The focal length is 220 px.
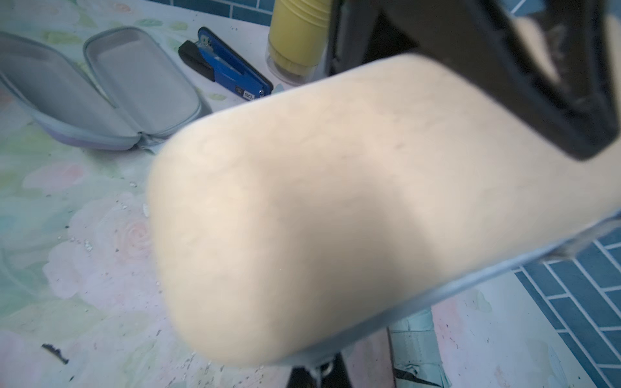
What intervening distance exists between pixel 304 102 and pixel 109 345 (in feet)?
0.827

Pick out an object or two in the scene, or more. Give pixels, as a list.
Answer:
- little zip ring [328,369]

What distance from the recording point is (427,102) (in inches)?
2.61

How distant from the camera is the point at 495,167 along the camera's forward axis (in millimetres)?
63

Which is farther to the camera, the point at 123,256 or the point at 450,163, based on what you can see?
the point at 123,256

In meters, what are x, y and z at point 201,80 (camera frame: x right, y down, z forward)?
(-0.193, -0.193, 0.376)

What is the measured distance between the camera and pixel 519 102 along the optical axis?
0.202ft

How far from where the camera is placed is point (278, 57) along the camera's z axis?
42.4cm

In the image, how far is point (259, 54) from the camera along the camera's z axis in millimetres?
483

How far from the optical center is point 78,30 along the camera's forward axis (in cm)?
32.6

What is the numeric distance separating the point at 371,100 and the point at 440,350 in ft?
1.225

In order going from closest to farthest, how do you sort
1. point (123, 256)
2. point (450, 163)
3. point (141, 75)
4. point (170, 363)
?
1. point (450, 163)
2. point (170, 363)
3. point (123, 256)
4. point (141, 75)

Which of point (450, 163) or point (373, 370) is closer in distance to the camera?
point (450, 163)

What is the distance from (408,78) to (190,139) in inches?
2.67

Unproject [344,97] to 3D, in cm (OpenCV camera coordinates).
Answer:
(0.9, -3.0, 6.7)

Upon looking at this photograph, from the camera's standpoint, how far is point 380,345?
0.917 ft

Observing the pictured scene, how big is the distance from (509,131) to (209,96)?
0.407m

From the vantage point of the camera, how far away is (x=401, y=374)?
10.18 inches
